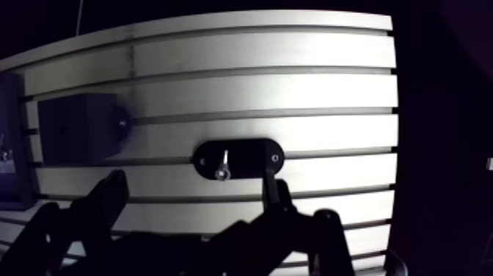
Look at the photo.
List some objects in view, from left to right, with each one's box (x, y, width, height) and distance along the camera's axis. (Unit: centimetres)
1. dark rectangular tray: [0, 72, 37, 138]; 33.9 cm
2. dark box: [38, 93, 92, 72]; 25.7 cm
3. black oval plate: [192, 138, 93, 42]; 31.0 cm
4. metal bolt: [215, 150, 16, 31]; 28.2 cm

